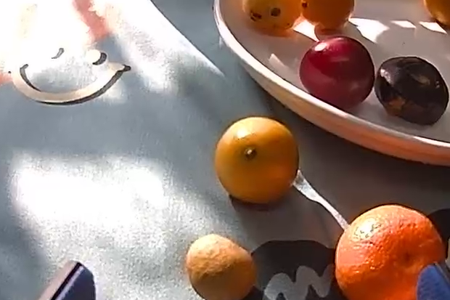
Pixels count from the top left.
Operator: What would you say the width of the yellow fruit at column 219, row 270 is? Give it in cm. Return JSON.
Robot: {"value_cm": 2.8}
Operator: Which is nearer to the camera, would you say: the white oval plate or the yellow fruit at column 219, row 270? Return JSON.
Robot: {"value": "yellow fruit"}
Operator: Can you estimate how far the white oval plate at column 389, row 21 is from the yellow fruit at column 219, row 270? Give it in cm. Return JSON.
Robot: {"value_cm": 25.4}
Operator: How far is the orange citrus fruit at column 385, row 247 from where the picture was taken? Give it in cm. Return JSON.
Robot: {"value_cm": 15.6}
